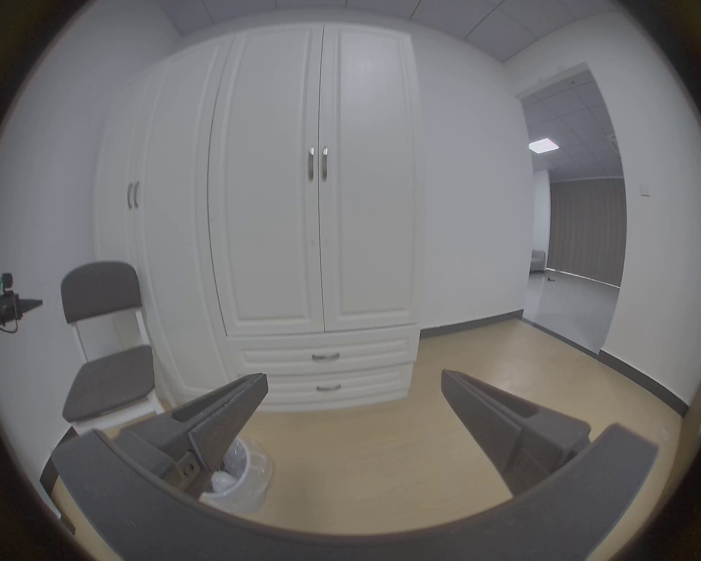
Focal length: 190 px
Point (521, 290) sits 155.8 centimeters from the camera.
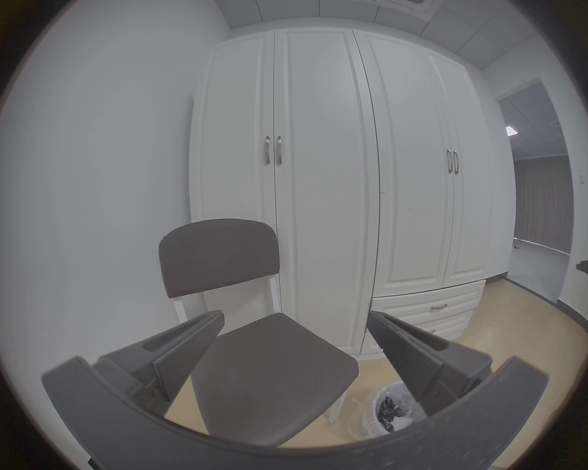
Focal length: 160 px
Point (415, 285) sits 59.7 centimeters from the camera.
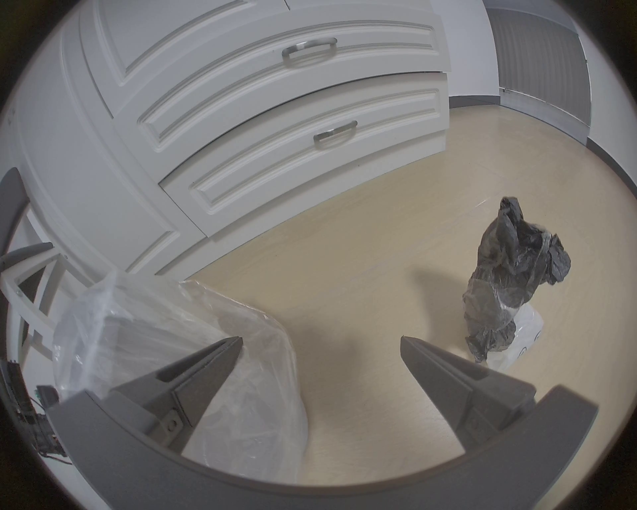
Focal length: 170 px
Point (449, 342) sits 17.8 centimeters from the camera.
